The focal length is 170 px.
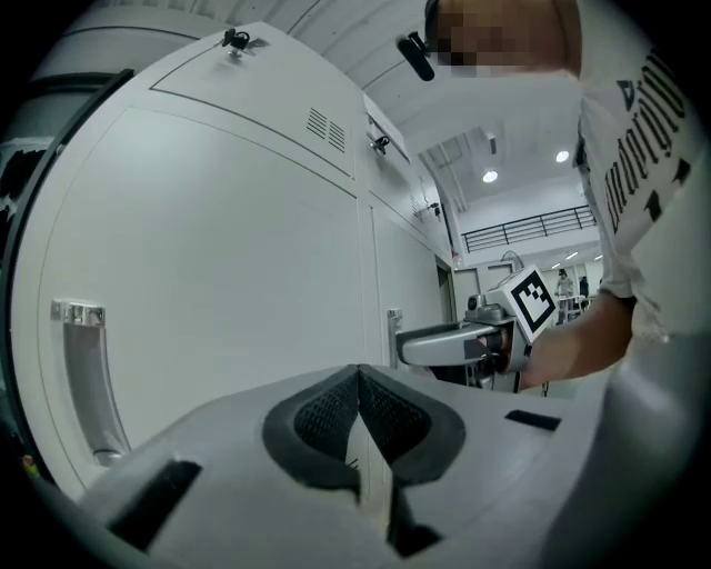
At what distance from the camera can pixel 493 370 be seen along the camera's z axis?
0.147 meters

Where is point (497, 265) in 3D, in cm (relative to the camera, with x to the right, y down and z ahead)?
(55.8, -7.0, 54.1)

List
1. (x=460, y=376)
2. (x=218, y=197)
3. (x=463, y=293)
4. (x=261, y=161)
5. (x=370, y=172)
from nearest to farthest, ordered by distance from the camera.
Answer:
(x=218, y=197), (x=261, y=161), (x=460, y=376), (x=370, y=172), (x=463, y=293)

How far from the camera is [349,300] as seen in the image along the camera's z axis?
172 millimetres

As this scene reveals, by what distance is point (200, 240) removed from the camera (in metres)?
0.082

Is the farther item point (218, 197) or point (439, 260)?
point (439, 260)

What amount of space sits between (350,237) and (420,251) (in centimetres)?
22.8

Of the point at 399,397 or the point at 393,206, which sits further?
the point at 393,206

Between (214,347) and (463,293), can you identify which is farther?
(463,293)

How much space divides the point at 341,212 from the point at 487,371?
25.3 cm

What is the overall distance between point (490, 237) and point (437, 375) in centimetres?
663.5

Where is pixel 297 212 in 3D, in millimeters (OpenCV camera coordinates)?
(-52, -63, 141)

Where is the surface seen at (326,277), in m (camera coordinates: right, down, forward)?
(-0.026, -0.005, 0.154)

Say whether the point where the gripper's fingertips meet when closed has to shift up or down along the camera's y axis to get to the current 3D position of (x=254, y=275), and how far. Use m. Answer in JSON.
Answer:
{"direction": "up", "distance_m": 0.059}

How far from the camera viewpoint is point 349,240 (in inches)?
7.36

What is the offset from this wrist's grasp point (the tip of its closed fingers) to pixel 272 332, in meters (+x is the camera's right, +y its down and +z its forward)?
(-0.066, -0.018, 0.000)

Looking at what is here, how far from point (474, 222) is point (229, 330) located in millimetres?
6851

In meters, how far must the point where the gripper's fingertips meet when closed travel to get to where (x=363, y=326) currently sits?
0.073

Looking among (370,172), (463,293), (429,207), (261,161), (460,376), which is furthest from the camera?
(463,293)

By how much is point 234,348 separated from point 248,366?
0.59 inches

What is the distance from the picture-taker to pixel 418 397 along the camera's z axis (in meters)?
0.062

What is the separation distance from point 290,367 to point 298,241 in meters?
0.102

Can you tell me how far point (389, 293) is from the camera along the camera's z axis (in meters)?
0.232

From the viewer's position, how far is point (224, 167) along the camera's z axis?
9.4 cm

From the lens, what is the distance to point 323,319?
0.145m

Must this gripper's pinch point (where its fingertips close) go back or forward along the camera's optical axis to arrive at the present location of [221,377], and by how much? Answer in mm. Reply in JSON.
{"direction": "back", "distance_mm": 31}

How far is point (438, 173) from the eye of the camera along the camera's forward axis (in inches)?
156.36
